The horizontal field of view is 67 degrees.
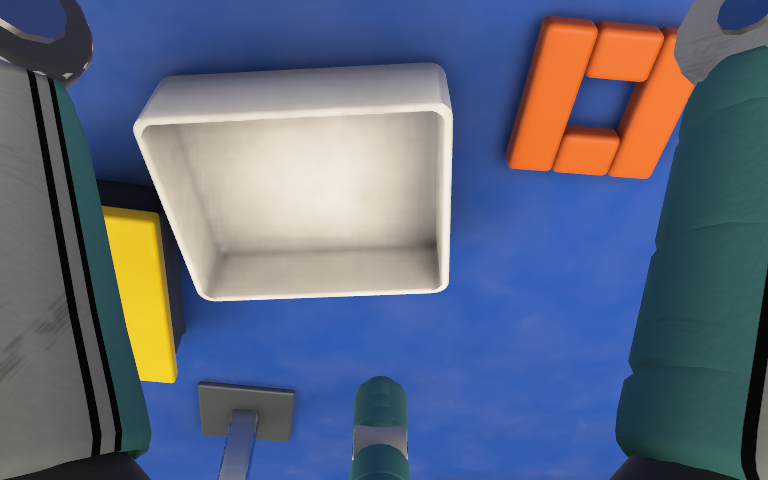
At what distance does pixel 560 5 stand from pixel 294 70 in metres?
0.116

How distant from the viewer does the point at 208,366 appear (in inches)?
16.09

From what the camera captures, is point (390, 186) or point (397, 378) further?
point (397, 378)

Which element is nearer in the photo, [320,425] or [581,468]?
[320,425]

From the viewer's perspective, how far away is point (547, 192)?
0.306 meters

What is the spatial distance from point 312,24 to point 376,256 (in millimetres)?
126

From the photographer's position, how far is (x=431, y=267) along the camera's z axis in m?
0.309

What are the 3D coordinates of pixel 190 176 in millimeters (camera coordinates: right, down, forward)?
(-96, -31, 287)

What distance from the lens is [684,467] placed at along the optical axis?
4.3 cm

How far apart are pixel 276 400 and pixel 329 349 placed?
0.069 meters

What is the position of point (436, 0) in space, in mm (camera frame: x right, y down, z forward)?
(22, -99, 239)

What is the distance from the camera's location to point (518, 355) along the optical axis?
1.312 ft

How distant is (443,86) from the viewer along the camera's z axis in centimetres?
24.0

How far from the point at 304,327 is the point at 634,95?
23.7 cm

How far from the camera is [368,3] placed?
9.44 inches

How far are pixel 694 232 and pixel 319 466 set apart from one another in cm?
50.5

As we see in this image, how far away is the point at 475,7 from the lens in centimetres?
24.1

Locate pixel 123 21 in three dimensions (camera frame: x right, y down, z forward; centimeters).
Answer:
(-11.0, -9.2, 24.5)

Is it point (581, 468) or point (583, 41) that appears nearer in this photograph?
point (583, 41)

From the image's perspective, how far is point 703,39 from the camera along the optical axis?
2.39 inches

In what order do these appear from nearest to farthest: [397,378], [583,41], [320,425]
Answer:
[583,41] < [397,378] < [320,425]

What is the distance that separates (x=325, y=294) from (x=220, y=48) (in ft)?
0.420

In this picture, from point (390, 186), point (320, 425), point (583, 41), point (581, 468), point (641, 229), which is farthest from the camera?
point (581, 468)
